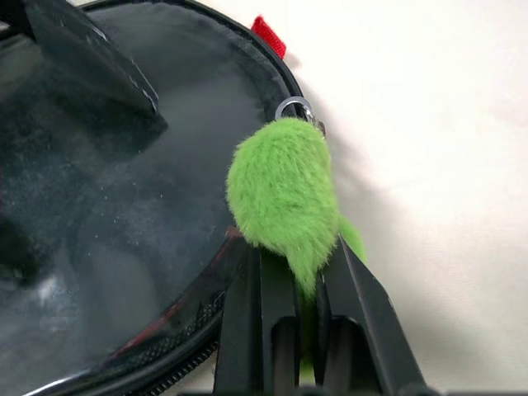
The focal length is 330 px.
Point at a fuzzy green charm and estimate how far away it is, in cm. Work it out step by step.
Position in the image: (281, 193)
Opposite edges: (261, 128), (315, 281)
Size in the image = sqrt((315 - 261)^2 + (281 - 128)^2) = 162 px
True size ≈ 3.6 cm
Depth = focal length * true size / size in the image = 330 * 3.6 / 162 = 7.3 cm
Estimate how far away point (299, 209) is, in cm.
6.8
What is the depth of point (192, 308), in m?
0.092
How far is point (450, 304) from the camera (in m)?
0.119
